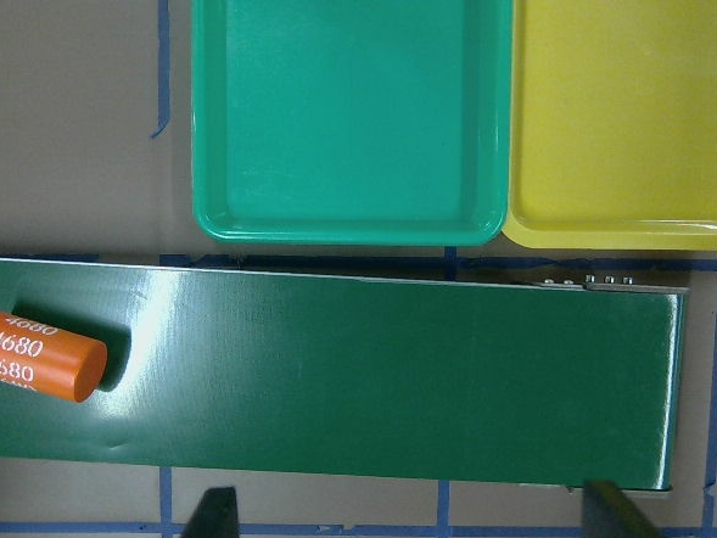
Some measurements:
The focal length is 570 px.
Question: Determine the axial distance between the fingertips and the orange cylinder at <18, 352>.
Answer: I'd say 9.3 in.

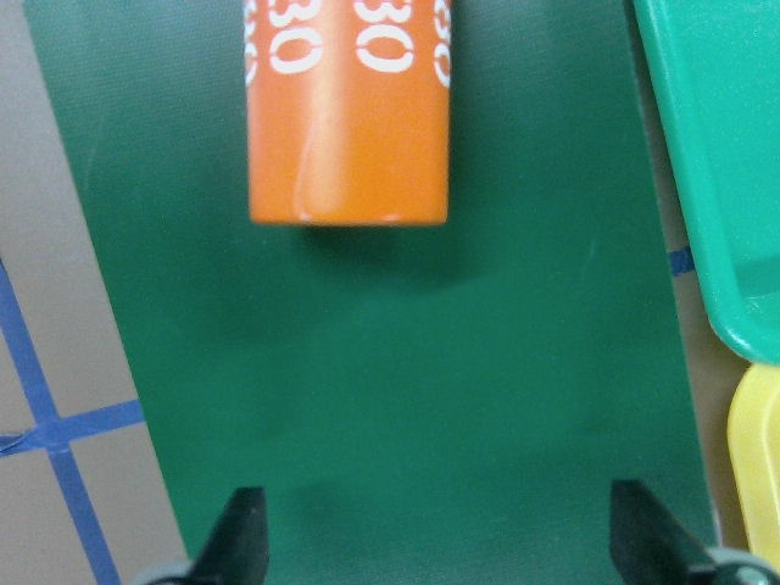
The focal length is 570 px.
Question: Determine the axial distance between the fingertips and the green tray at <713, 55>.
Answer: I'd say 2.5 in.

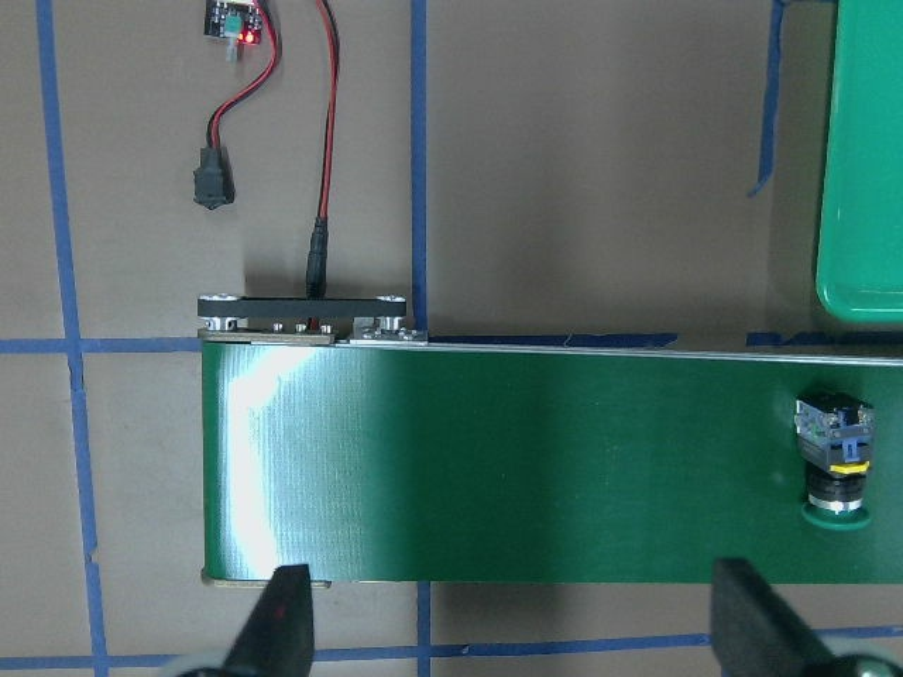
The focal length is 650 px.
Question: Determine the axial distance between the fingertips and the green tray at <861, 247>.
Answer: I'd say 12.7 in.

